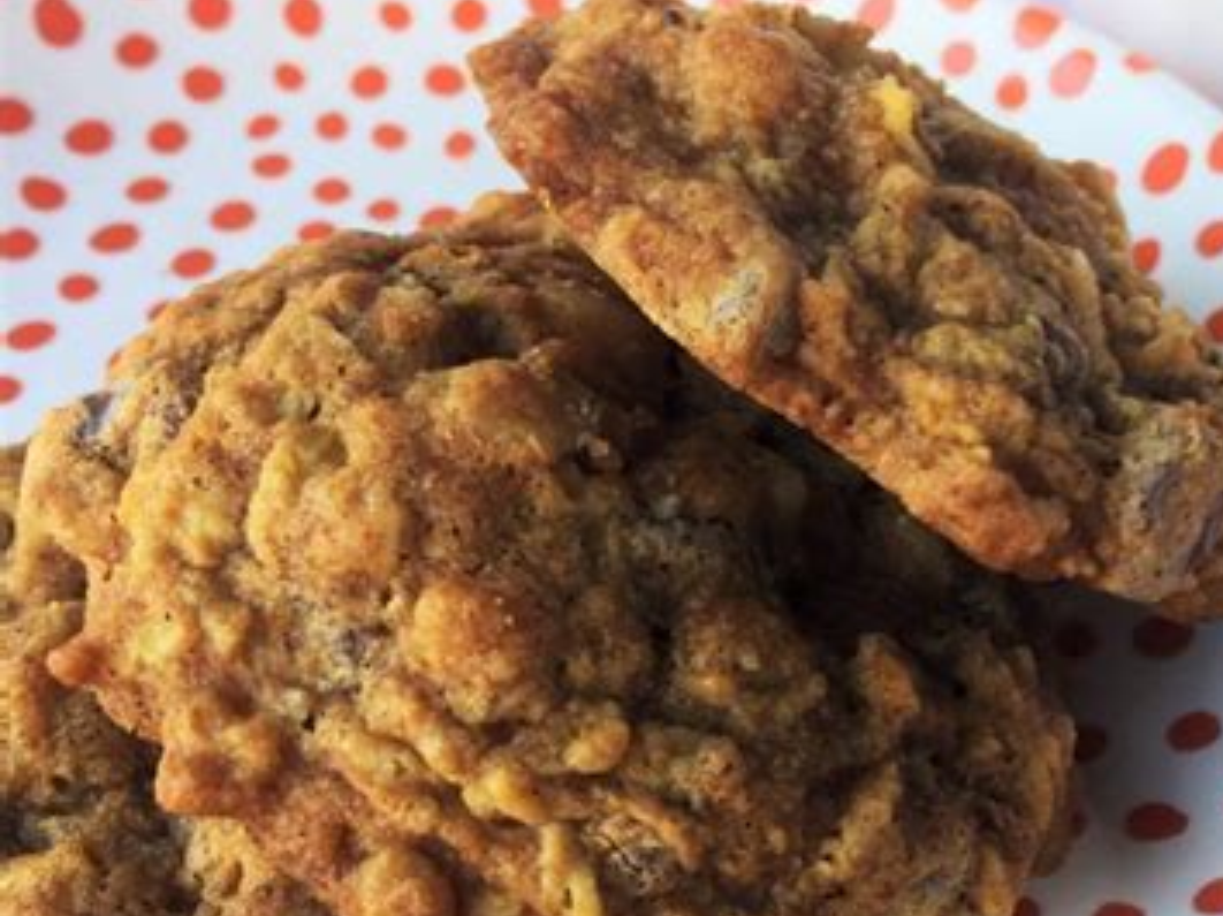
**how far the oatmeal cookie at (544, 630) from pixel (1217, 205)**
About 9.8 cm.

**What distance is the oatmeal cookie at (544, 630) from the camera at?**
About 19.4 cm.

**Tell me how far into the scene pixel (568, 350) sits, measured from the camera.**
About 20.9 cm.

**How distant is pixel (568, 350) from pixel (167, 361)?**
About 2.8 cm.

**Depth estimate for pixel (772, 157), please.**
About 20.5 cm.

